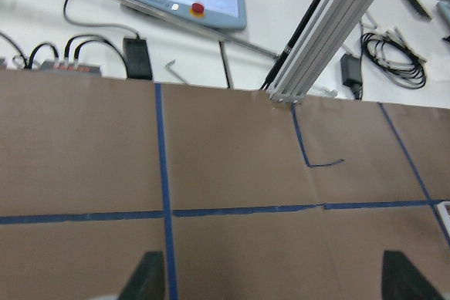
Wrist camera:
Is the aluminium post at pixel column 331, row 18 at a distance of less than 20 cm from the tips of the gripper fingers? Format: JSON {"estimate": false}
